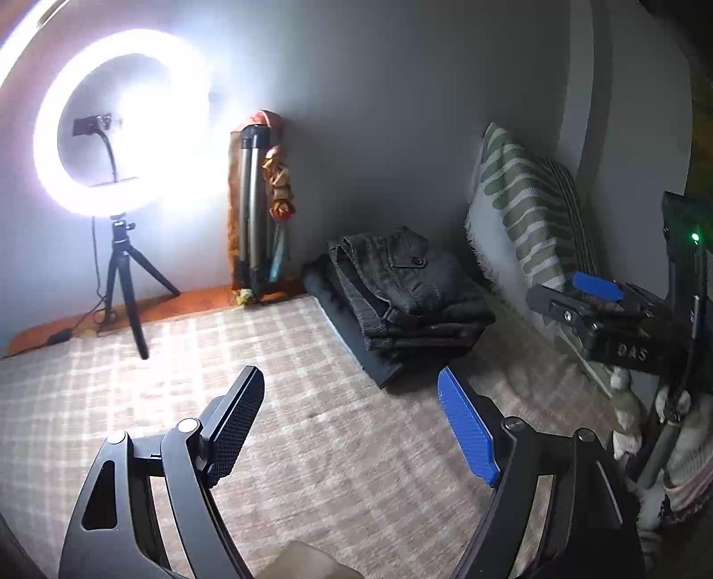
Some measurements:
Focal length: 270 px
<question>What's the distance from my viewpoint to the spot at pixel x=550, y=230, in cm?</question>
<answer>51.1</answer>
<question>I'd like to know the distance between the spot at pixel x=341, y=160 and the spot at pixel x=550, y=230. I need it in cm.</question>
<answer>49.3</answer>
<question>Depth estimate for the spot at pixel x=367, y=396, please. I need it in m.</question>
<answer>0.333</answer>
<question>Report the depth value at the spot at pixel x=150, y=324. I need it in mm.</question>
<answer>362</answer>
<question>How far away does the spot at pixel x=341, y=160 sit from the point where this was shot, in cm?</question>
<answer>46.2</answer>
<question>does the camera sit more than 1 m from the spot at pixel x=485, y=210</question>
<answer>nope</answer>
